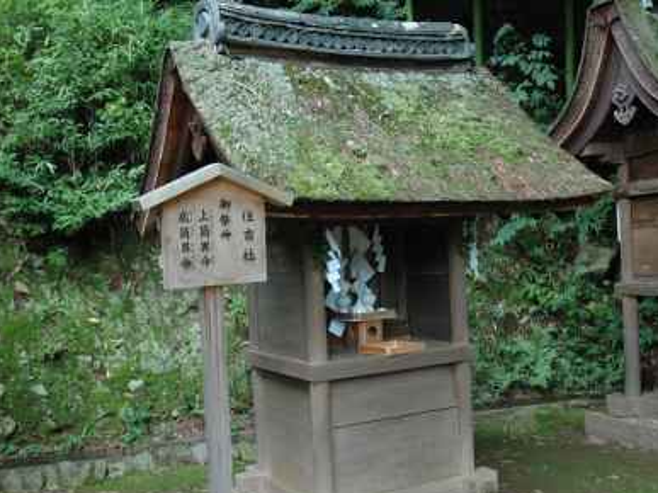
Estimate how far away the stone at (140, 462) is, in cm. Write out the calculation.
Edges: (131, 461), (153, 461)
Real size: about 22.1 cm
Size in pixels = 153 - 131 = 22 px
Focal length: about 670 px
Distance = focal length * real size / size in pixels = 670 * 22.1 / 22 = 673.0 cm
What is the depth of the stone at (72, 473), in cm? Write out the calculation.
Edges: (58, 467), (91, 467)
Real size: about 31.5 cm
Size in pixels = 91 - 58 = 33 px
Distance = focal length * real size / size in pixels = 670 * 31.5 / 33 = 639.5 cm
